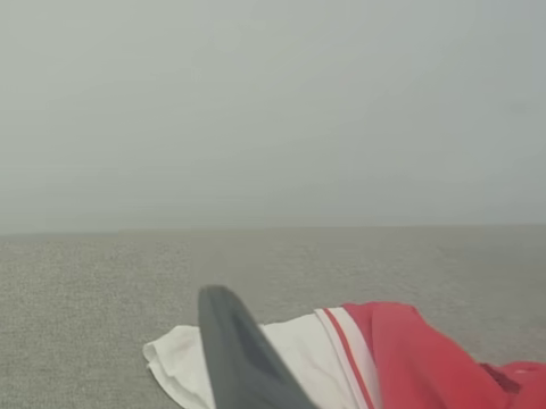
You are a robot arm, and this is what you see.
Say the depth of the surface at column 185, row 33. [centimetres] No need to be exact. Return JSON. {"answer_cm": 57}
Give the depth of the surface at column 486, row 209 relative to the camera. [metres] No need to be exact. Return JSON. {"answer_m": 0.79}
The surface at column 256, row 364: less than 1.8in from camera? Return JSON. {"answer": false}
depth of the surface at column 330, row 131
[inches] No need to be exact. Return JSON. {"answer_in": 26}
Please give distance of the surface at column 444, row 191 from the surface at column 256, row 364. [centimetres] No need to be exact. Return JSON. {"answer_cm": 70}
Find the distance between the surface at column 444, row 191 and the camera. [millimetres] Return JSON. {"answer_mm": 758}
